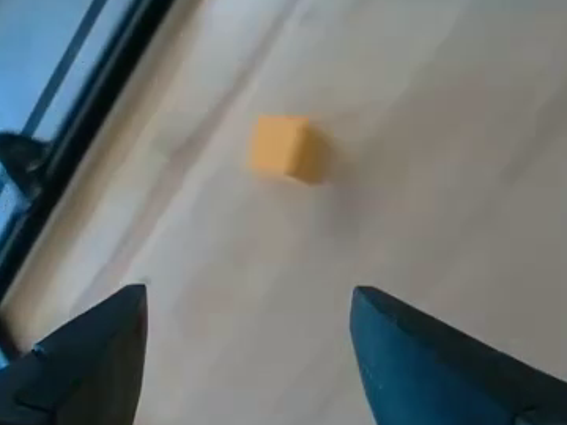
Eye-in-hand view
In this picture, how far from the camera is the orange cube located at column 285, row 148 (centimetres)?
26.4 centimetres.
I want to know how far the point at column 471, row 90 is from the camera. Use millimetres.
259 millimetres.
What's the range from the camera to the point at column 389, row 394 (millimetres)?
93 millimetres.
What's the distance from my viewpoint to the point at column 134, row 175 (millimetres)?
349 millimetres.
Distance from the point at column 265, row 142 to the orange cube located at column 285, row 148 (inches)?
0.5 inches.
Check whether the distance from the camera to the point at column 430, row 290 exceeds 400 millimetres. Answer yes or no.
No.
